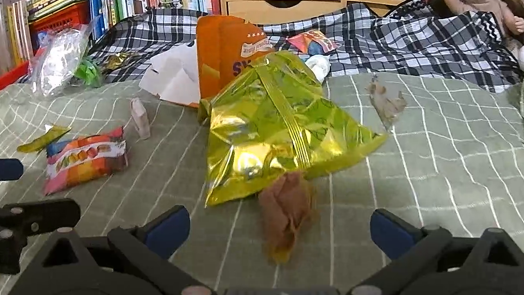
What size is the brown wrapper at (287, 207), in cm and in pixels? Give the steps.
Actual size ≈ 4.1 cm
Opposite edges: (282, 175), (294, 245)
Apparent size = √((294 - 282)² + (245 - 175)²) = 71 px
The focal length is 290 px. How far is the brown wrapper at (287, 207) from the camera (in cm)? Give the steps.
Depth = focal length × actual size / apparent size = 290 × 4.1 / 71 = 16.7 cm
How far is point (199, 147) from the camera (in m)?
0.24
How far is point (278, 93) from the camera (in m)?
0.21
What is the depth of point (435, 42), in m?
0.45
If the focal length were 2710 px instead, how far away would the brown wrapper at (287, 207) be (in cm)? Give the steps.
Depth = focal length × actual size / apparent size = 2710 × 4.1 / 71 = 156.5 cm
